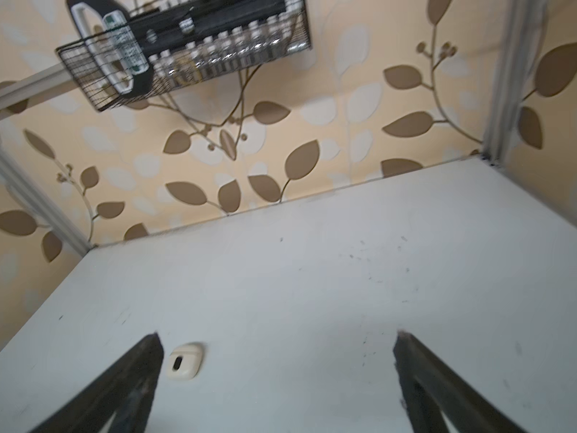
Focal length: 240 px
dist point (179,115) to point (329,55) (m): 0.355
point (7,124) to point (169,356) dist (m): 0.689
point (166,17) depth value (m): 0.321
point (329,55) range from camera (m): 0.489
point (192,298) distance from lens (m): 0.479
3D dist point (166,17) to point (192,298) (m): 0.441
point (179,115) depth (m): 0.554
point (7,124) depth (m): 0.570
